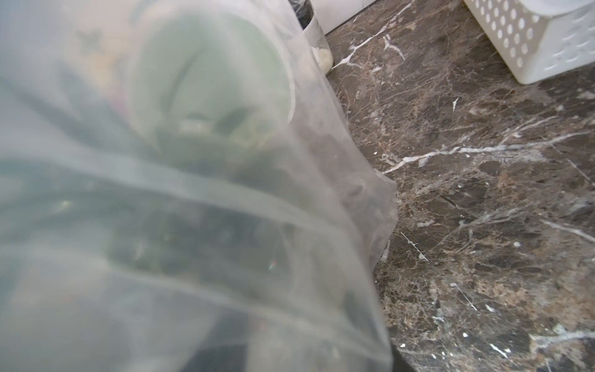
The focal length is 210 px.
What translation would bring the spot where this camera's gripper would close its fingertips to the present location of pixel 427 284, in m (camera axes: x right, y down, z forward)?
(0.128, 0.039, 0.106)

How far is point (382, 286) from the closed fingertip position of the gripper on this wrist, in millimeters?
162

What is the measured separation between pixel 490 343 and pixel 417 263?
71 mm

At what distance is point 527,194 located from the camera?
0.621 ft

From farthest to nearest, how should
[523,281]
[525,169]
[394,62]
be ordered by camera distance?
[394,62] > [525,169] > [523,281]

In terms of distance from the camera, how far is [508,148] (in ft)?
0.68

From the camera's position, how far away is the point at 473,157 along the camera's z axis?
22.0cm

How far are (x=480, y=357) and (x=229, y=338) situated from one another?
0.21 metres

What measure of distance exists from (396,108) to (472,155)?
0.11 m

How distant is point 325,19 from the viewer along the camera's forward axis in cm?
43.9

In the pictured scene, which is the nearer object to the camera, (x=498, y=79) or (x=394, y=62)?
(x=498, y=79)

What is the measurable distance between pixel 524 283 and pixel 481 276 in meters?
0.03

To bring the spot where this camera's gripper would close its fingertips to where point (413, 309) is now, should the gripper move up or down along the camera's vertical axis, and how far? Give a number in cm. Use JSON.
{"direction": "down", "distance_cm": 6.1}

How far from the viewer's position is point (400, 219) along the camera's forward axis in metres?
0.23

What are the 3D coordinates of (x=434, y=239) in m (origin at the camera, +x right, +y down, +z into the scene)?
(0.142, 0.051, 0.211)

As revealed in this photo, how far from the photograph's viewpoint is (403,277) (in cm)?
21.2

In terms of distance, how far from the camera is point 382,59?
1.080 feet

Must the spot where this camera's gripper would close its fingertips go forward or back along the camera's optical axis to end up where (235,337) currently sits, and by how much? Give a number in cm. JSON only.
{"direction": "back", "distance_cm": 2.1}

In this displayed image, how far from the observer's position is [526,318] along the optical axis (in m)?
0.16

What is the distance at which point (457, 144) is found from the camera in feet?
0.76

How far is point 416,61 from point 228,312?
1.370ft

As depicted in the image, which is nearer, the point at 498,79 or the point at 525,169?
the point at 525,169

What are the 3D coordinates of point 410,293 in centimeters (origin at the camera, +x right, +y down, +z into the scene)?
(11.4, 10.0, 20.5)

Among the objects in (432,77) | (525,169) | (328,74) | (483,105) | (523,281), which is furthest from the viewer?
(328,74)

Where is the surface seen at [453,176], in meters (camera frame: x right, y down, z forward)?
(0.170, -0.010, 0.223)

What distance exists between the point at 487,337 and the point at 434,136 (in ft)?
0.62

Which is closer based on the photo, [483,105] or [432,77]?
[483,105]
